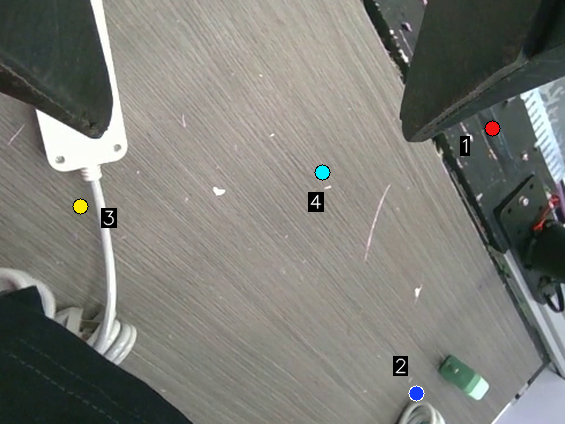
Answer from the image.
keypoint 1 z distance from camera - 533 millimeters
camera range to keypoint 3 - 345 millimeters
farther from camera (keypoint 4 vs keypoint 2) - Keypoint 2
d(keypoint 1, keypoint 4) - 211 millimeters
